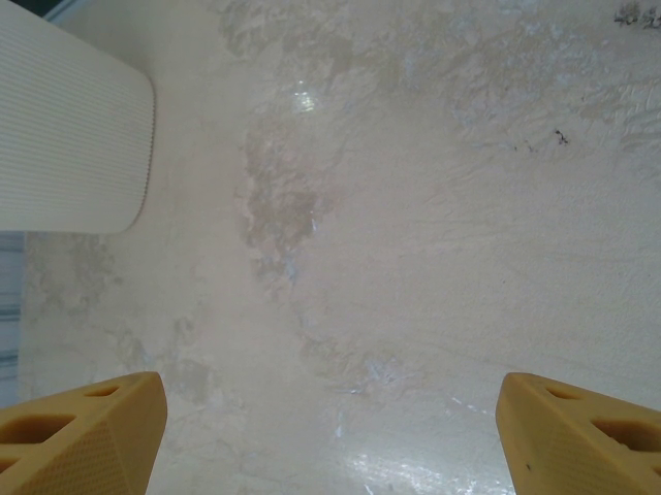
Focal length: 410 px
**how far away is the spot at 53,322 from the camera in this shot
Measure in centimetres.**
About 57.0 centimetres

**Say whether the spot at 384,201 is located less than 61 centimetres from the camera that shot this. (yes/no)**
Yes

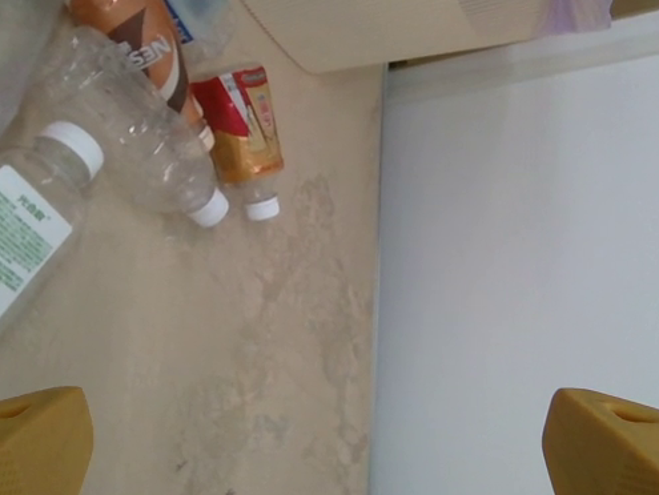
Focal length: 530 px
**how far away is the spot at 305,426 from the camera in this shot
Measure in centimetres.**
About 57.3 centimetres

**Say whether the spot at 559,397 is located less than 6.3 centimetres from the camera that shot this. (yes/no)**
No

